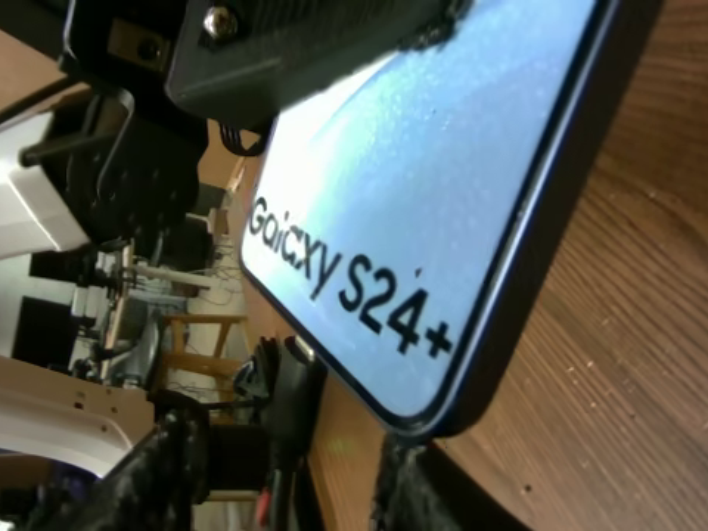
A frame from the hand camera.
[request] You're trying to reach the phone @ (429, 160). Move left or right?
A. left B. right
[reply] B
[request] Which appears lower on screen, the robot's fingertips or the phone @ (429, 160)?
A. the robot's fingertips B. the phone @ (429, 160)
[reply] A
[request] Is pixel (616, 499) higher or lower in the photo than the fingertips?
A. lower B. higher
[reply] A
